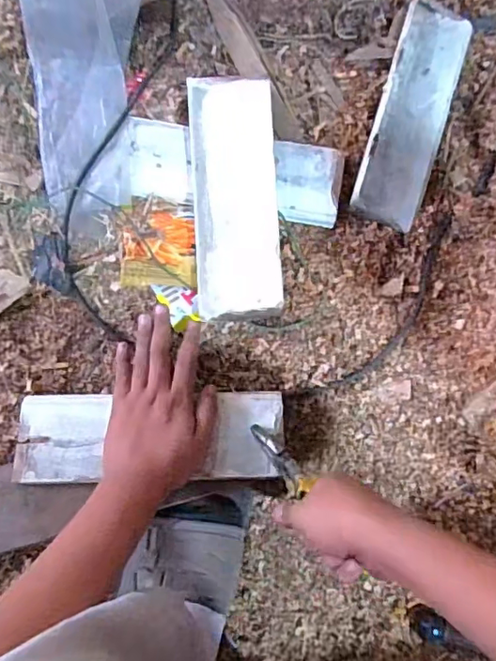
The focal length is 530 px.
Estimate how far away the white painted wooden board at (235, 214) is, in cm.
58.8
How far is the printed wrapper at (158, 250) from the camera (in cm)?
59.2
